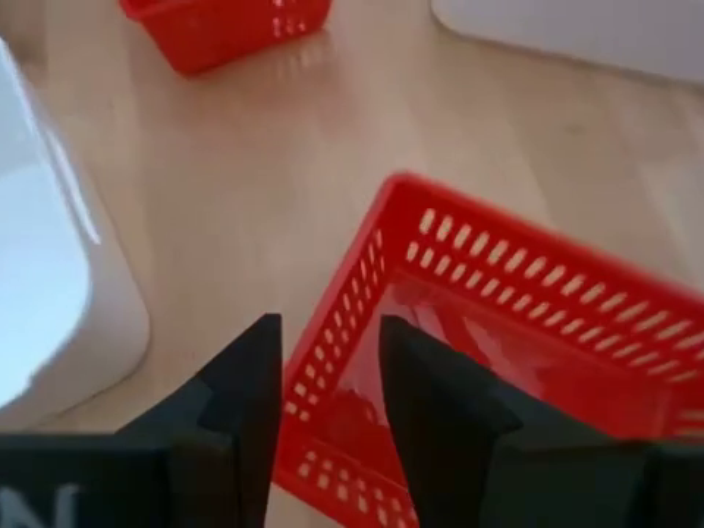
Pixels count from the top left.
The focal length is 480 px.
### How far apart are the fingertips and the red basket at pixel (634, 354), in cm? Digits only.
15

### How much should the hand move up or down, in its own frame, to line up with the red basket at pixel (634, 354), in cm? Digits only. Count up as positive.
-4

